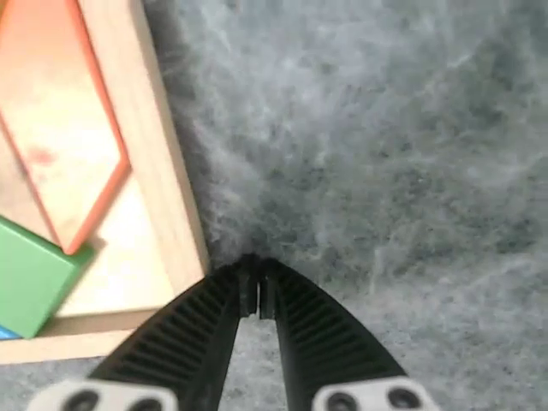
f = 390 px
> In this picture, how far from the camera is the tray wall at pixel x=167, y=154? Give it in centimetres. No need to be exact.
10
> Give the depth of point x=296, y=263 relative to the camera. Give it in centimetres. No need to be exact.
12
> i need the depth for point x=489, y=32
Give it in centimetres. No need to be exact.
9
